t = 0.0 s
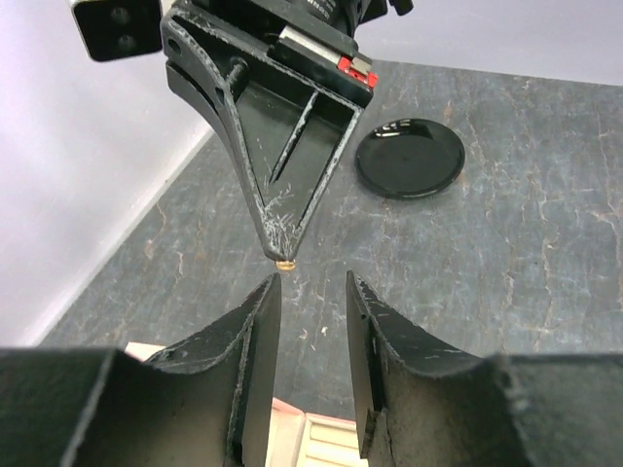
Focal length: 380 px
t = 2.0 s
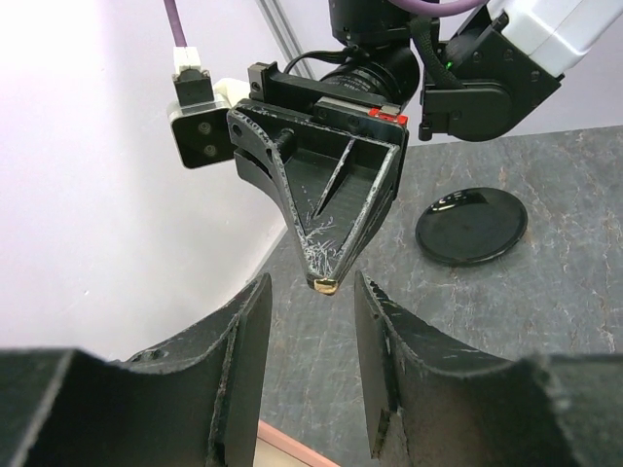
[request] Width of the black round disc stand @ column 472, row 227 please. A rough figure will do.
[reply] About 15 cm.
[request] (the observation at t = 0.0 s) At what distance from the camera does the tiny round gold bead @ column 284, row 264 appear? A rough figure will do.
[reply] About 17 cm.
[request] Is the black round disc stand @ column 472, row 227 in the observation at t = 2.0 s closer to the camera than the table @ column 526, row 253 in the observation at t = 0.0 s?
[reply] No.
